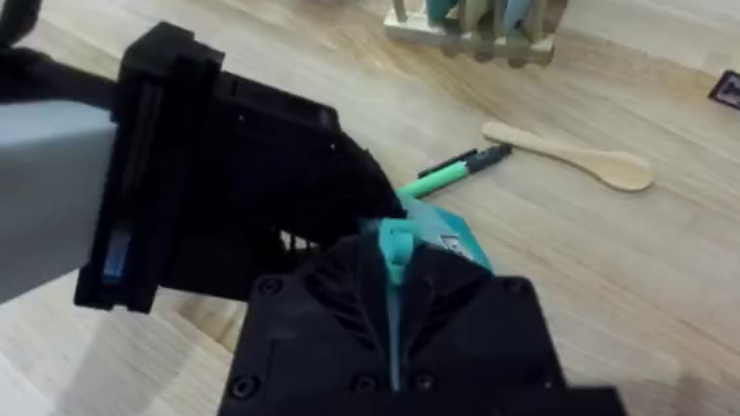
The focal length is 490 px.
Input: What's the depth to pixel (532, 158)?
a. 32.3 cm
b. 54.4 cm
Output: a
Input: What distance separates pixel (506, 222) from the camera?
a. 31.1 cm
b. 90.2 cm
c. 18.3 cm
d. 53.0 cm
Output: a
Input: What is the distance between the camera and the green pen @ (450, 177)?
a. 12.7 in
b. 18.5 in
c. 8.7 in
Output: a
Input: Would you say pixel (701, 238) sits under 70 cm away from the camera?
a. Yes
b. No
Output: a
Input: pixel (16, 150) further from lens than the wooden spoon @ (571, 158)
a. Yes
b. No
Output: b
